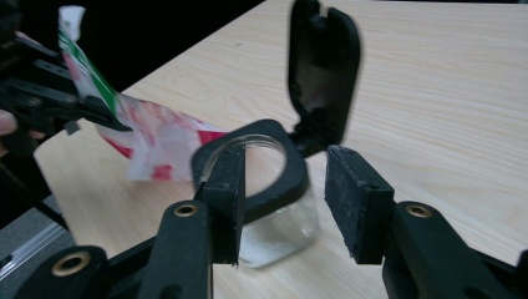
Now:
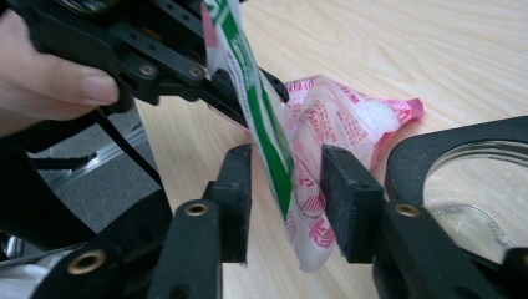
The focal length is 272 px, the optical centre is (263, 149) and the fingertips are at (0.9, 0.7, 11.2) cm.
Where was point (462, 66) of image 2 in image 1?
[283, 101]
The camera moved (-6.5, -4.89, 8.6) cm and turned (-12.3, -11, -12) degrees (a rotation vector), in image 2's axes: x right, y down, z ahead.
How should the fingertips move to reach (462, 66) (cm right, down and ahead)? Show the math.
Same point in image 1: (283, 101)
Lens distortion: small
Without the rotation = (283, 101) rotated by (12.3, 11, 12) degrees = (357, 46)
Parallax in x = 357 - 462 = -105 px
Pixels from centre = 357 - 263 = 94 px
Depth = (focal length · move right - pixels from centre · move ahead) / parallax = (272 · (-6.5) - 94 · 8.6) / (-105) = (-1768 - 808.4) / (-105) = -2576.4 / (-105) = 24.5 cm
Right of the camera ≈ 18.1 cm
Down from the camera ≈ -7.6 cm
Offset = (right, down, depth) - fingertips = (18.1, -7.6, 24.5) - (0.9, 0.7, 11.2) = (17.2, -8.3, 13.3) cm
Between the fingers? no
